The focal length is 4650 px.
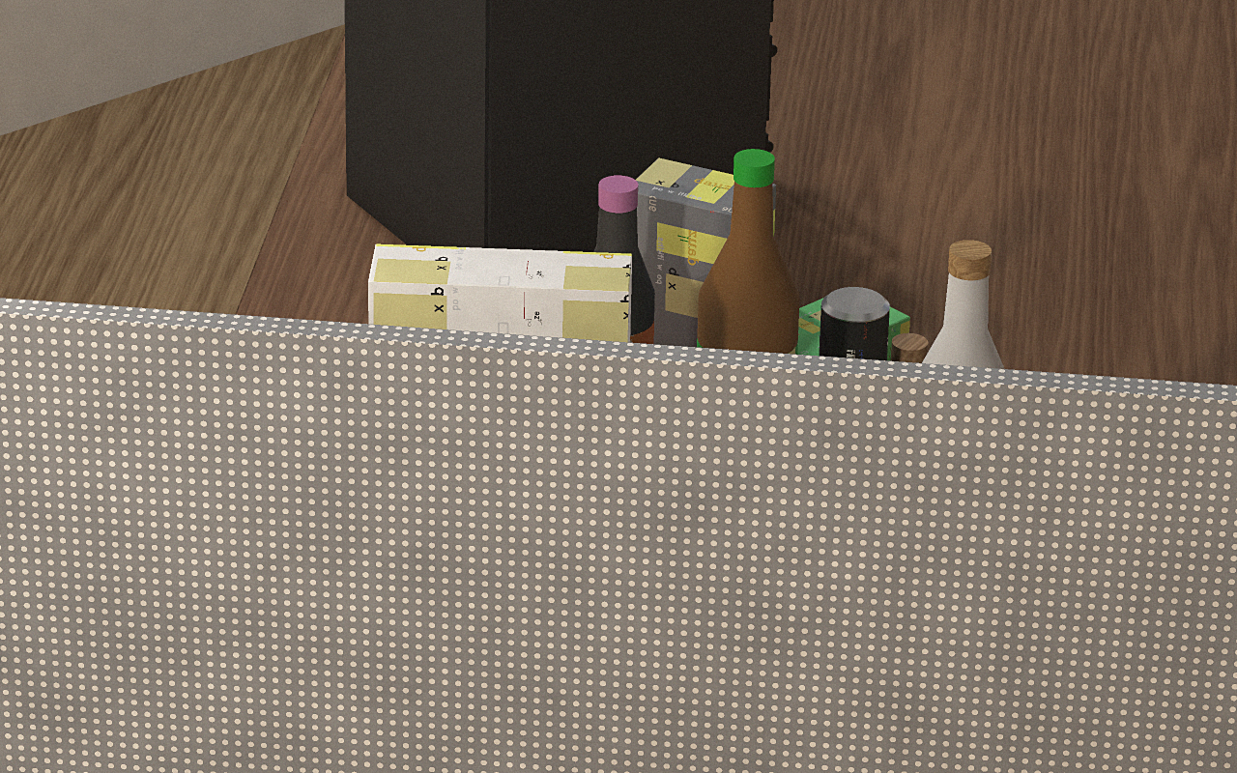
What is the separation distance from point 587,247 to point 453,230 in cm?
11.2

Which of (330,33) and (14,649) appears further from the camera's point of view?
(330,33)

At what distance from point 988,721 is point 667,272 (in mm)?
777

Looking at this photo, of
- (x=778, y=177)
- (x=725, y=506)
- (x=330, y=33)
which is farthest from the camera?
(x=330, y=33)

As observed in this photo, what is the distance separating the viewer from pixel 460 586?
117.76 inches

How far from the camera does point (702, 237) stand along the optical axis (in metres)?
3.652

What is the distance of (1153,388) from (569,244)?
106.6cm

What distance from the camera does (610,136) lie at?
3840mm

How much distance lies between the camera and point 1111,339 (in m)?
3.826

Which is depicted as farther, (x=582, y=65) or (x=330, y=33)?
(x=330, y=33)

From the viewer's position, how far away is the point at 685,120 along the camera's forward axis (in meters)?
3.875

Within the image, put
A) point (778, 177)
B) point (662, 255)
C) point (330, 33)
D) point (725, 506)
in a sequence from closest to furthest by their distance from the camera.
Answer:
point (725, 506)
point (662, 255)
point (778, 177)
point (330, 33)

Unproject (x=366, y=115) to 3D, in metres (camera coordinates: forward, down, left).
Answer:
(3.955, -0.231, 0.214)

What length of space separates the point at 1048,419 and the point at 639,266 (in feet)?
2.410

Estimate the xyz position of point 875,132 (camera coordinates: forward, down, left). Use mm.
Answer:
(4157, -227, -229)

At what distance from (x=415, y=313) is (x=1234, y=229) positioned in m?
0.984

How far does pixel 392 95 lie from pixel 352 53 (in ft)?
0.234

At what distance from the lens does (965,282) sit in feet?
10.838

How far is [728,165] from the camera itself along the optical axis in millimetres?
3922

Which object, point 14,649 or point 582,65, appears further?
point 582,65

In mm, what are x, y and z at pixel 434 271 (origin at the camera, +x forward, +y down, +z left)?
(3297, -81, 131)

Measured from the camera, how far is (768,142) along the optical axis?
4.010m

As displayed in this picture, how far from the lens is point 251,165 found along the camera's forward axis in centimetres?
587.4
